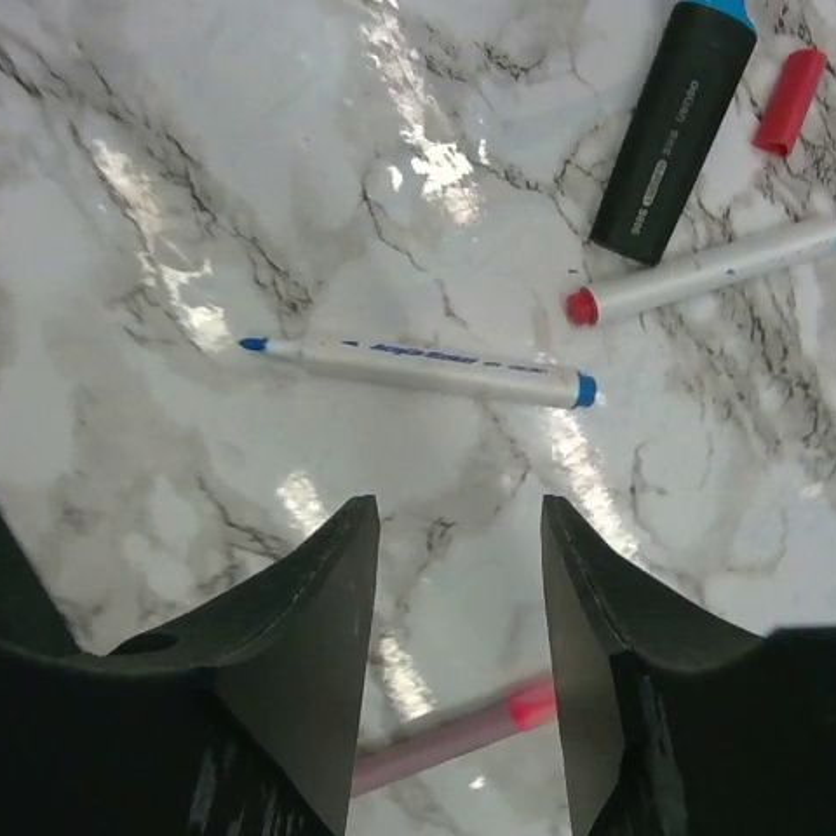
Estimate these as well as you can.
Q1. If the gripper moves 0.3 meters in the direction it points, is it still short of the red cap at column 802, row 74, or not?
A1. no

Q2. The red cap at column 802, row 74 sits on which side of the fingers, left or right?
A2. Right, judging by the image.

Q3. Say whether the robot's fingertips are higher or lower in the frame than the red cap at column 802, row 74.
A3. The robot's fingertips are lower in the frame.

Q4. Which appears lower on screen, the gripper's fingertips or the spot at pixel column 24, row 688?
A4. The spot at pixel column 24, row 688 is lower in the photo.

